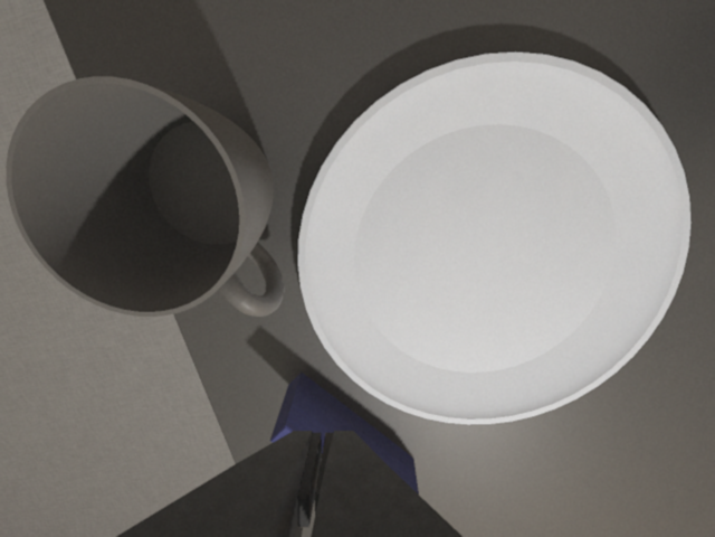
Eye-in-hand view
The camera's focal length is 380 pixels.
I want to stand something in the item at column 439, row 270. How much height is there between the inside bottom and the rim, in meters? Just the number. 0.012
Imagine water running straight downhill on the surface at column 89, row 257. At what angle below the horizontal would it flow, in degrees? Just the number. 88
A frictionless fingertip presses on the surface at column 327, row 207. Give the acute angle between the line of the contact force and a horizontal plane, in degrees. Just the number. 66
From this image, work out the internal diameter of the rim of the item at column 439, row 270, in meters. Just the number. 0.214
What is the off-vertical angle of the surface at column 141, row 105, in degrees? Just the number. 6
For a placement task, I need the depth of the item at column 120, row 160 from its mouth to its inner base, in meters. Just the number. 0.081
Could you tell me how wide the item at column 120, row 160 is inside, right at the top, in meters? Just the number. 0.089
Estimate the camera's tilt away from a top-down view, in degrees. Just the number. 18
